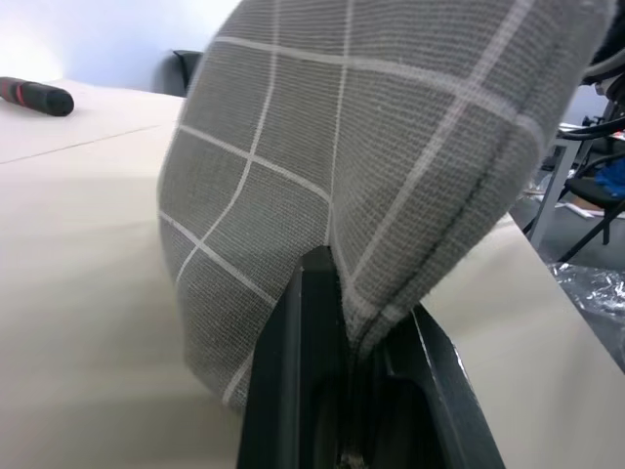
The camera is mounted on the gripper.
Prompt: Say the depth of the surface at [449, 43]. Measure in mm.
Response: I'd estimate 63 mm.

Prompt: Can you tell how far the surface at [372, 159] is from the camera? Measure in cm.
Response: It's about 6.7 cm away.

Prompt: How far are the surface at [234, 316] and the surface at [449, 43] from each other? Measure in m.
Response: I'd say 0.077 m.

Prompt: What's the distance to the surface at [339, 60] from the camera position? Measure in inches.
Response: Depth: 3.7 in.

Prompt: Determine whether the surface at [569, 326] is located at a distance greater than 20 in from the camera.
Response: No.

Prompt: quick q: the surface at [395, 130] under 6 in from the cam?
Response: Yes.

